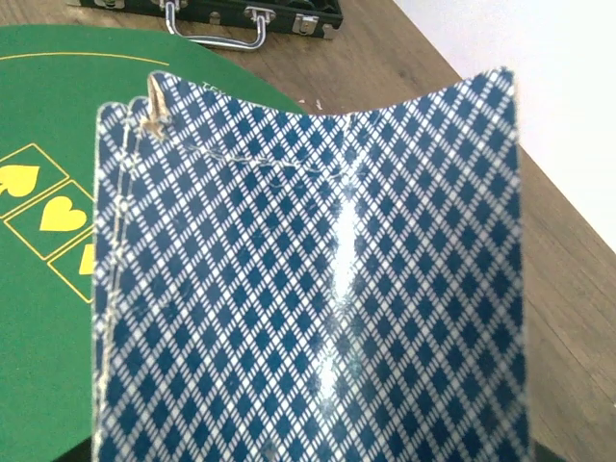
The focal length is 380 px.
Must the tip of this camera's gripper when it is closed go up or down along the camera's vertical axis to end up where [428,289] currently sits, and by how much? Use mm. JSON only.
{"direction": "up", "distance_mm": 26}

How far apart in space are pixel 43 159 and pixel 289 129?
0.32m

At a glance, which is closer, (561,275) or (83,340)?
(83,340)

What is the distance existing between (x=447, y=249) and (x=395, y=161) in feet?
0.05

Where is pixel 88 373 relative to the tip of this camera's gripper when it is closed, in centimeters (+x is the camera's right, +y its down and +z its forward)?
(-14.7, 6.1, 15.2)

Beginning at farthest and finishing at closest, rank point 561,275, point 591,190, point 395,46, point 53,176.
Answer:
point 395,46
point 591,190
point 561,275
point 53,176

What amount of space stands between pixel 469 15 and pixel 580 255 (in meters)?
0.33

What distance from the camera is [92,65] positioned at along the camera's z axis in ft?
1.15

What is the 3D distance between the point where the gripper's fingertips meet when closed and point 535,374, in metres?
0.35

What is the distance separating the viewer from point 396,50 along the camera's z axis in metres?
0.50

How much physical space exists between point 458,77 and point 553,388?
401 millimetres

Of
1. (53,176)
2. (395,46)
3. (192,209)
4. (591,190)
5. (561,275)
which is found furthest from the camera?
(395,46)

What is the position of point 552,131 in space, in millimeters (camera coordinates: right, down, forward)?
(305, -123, 459)

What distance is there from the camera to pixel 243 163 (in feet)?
0.20

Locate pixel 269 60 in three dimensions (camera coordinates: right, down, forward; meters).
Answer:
(-0.042, -0.194, 0.424)

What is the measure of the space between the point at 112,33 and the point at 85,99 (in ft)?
0.29

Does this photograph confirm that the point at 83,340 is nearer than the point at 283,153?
No

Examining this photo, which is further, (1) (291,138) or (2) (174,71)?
(2) (174,71)

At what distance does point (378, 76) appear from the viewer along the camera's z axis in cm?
46.9

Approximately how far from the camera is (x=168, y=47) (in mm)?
380

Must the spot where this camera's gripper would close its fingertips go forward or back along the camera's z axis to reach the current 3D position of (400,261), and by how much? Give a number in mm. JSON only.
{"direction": "back", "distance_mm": 39}

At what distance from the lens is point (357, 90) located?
1.463 ft

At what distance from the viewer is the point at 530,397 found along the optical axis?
0.34m

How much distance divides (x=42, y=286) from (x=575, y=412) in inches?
18.22

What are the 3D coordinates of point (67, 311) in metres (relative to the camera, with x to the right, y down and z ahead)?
(-0.166, 0.056, 0.259)

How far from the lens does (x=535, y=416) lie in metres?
0.33

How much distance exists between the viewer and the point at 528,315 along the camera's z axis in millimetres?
379
